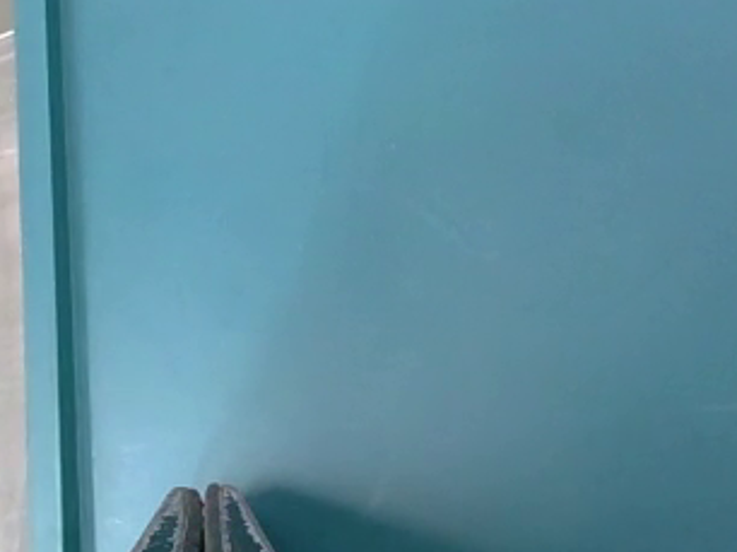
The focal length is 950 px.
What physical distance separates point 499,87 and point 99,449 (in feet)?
0.278

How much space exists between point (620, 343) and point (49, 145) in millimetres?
101

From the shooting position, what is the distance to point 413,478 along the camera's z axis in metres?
0.137

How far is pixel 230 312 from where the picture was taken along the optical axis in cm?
15.0

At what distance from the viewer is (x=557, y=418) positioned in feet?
0.435

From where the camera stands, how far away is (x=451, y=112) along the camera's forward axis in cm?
14.6

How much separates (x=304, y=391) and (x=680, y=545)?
0.184 feet

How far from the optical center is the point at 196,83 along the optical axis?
0.160m

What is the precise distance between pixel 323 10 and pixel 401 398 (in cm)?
6.3

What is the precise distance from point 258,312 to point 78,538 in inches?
1.92

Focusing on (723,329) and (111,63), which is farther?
(111,63)

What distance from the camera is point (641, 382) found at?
0.130 m

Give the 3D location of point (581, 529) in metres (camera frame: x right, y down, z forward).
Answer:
(0.028, 0.034, 0.128)

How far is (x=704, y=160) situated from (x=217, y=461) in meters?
0.082

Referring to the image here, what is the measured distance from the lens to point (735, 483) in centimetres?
12.5

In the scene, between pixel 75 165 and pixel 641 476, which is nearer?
pixel 641 476

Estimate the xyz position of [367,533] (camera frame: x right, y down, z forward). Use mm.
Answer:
(0, 38, 137)

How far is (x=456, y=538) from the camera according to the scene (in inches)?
5.24

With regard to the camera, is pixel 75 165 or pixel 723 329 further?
pixel 75 165

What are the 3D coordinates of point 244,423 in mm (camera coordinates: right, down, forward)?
(-20, 23, 146)

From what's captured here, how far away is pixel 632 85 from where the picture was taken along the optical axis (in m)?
0.138
